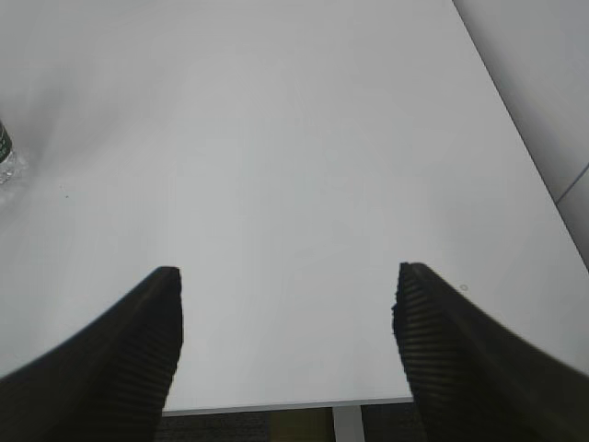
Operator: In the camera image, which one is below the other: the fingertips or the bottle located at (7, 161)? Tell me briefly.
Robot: The fingertips appear below the bottle located at (7, 161) in the camera image.
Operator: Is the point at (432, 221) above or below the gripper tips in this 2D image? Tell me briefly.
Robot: The point at (432, 221) appears above the gripper tips in the 2D image.
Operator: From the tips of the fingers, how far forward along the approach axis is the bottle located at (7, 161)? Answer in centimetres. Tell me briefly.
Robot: The bottle located at (7, 161): 31.6 cm.
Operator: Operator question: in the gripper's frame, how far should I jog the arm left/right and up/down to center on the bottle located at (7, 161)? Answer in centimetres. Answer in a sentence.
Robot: Shift 26.3 cm left and 6.8 cm down.
